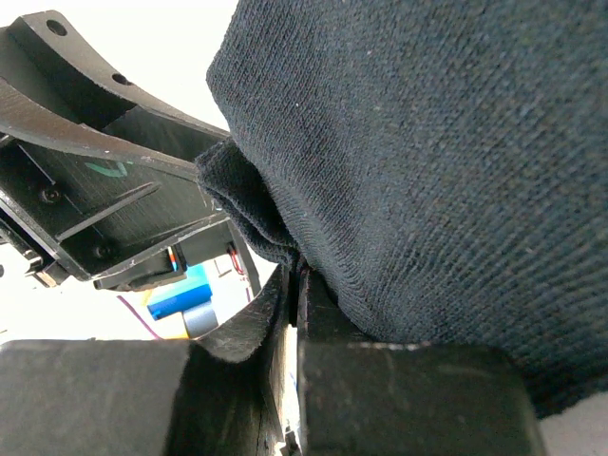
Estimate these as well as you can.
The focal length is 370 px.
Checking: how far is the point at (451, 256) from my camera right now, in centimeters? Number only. 6.5
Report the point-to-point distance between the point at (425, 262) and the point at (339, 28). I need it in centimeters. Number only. 4.6
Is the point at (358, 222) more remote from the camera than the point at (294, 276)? no
